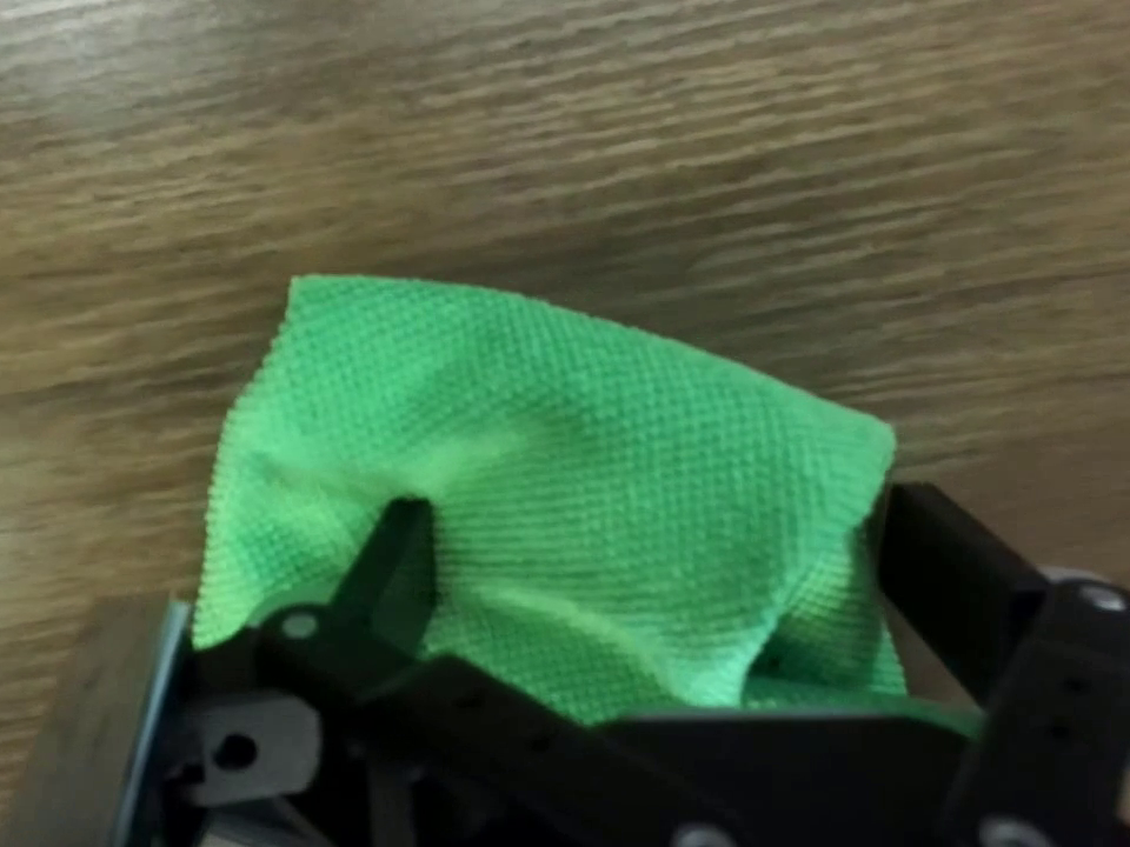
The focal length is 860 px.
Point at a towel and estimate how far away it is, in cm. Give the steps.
Position in the image: (646, 484)
Opposite edges: (219, 444), (868, 570)
Span in the image = sqrt((868 - 219)^2 + (570 - 444)^2) = 661 px
Real span ≈ 11.2 cm
Depth = focal length * real span / span in the image = 860 * 11.2 / 661 = 14.6 cm
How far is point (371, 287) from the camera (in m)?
0.14
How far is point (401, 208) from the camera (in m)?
0.14
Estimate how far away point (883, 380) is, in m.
0.16
